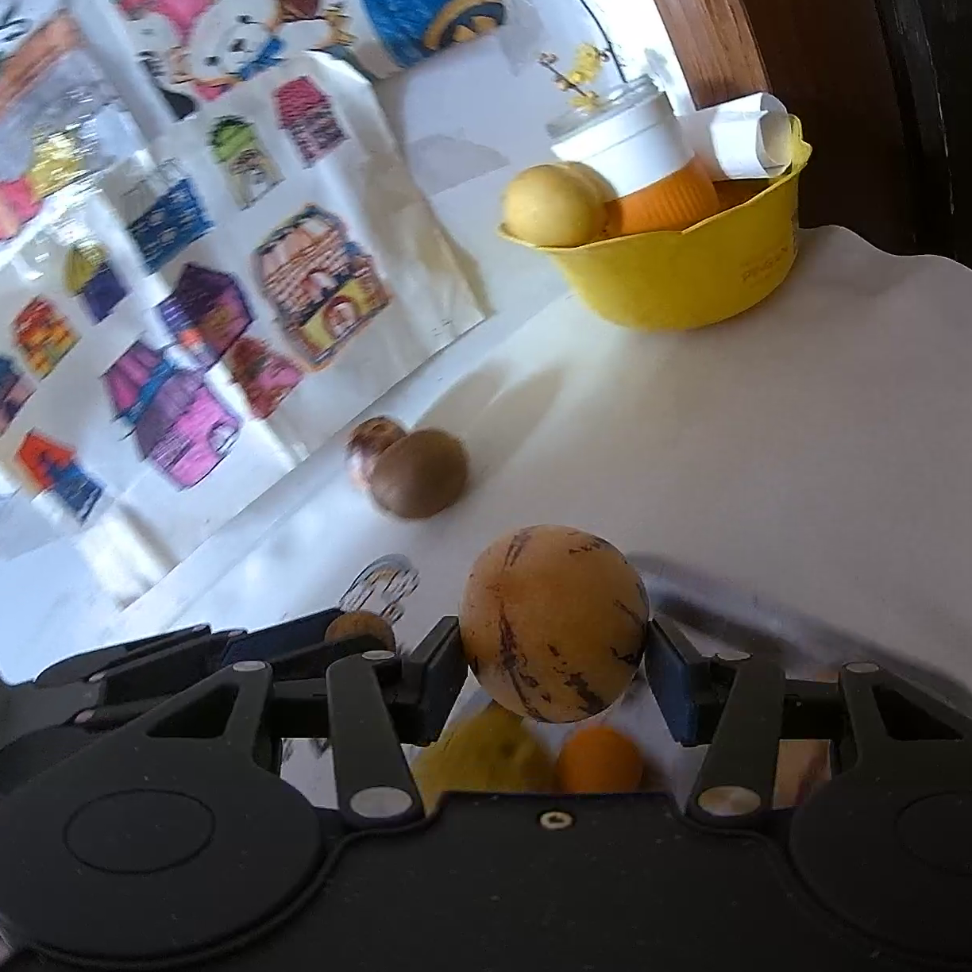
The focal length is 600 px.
Across, is the bigger striped fruit at x=556, y=609 bigger than 3 centimetres?
Answer:
yes
How wide must the gripper open to fit around the kiwi at x=419, y=473? A rough figure will do. Write numbers in words.
Answer:
six centimetres
In this picture, how far from the camera is the yellow bowl at x=701, y=276? A rough figure will do. Write numbers in words.
Answer:
thirty-three centimetres
